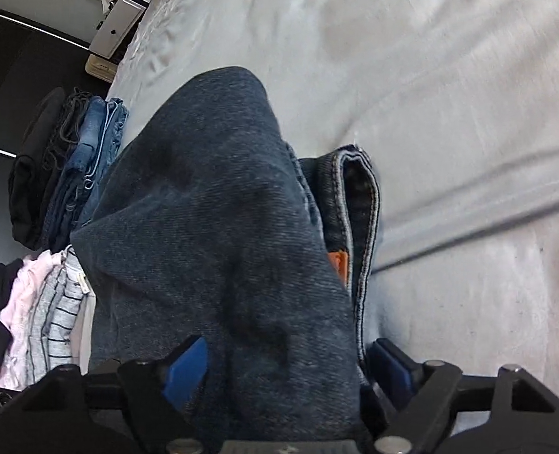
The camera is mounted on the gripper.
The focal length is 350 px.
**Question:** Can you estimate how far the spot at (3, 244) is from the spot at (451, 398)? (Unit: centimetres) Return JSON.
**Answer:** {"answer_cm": 194.7}

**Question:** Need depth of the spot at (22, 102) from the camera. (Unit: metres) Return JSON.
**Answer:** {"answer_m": 1.538}

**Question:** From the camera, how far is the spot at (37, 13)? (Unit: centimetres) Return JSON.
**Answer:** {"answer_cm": 155.6}

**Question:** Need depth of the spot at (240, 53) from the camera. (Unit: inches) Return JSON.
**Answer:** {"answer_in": 13.7}

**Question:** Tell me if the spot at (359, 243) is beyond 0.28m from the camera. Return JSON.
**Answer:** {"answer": false}

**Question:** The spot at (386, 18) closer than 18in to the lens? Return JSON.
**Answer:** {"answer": true}

